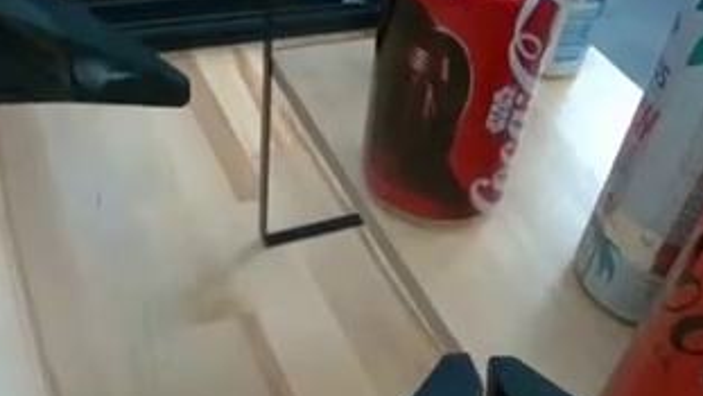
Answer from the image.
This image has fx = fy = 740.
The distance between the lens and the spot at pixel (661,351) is 19.8 centimetres.
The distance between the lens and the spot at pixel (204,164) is 56.5 centimetres.
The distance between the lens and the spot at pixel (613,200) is 27.0 centimetres.
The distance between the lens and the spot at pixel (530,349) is 27.2 centimetres.
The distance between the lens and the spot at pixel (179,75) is 22.7 centimetres.
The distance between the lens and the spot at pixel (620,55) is 251.9 centimetres.
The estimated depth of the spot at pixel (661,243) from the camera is 25.6 centimetres.
